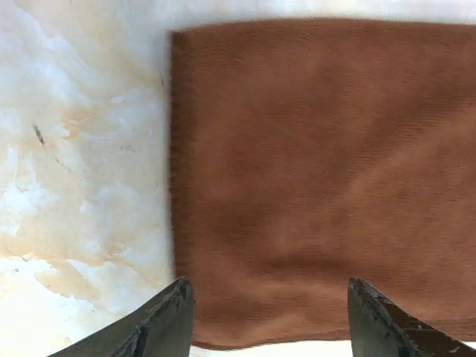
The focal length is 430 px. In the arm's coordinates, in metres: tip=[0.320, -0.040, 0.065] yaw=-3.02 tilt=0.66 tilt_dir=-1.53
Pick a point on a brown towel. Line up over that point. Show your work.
Brown towel: at (435, 159)
Where the gripper would land: (263, 254)
Error right in the picture ≈ 0.079 m
Error up in the picture ≈ 0.044 m
Picture right, in the arm's axes = (cos(yaw), sin(yaw)) = (cos(-3.02), sin(-3.02)) = (-0.993, -0.121)
Picture up, in the arm's axes = (-sin(yaw), cos(yaw)) = (0.121, -0.993)
Move = error right × picture right + error up × picture up = 0.079 × (-0.993, -0.121) + 0.044 × (0.121, -0.993) = (-0.073, -0.053) m
Target = tip + move = (0.320, -0.040) + (-0.073, -0.053) = (0.247, -0.093) m
Distance to move = √((-0.073)² + (-0.053)²) = 0.090 m
Lined up to begin with (within 0.02 m)? 0.090 ≥ 0.02, so no
